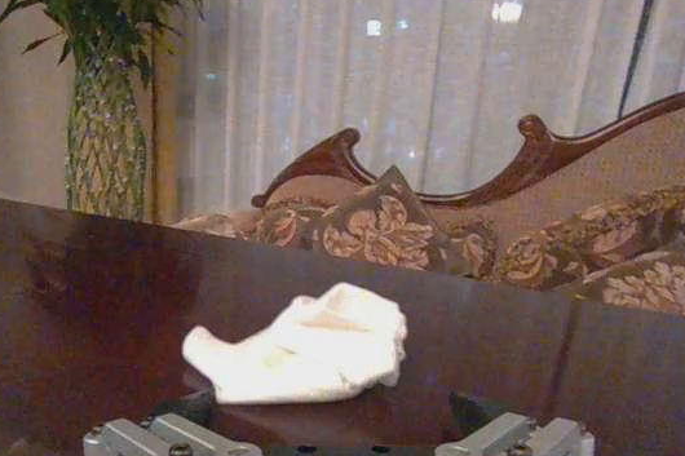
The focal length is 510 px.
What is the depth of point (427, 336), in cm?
30.3
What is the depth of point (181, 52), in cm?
254.7
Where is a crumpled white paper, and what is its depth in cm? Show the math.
Position in the image: (301, 346)
Edges: (210, 380), (406, 322)
Size in pixels = sqrt((406 - 210)^2 + (380 - 322)^2) = 204 px
Real size ≈ 9.8 cm
Depth = focal length * real size / size in pixels = 510 * 9.8 / 204 = 24.5 cm
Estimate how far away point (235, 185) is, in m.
2.625
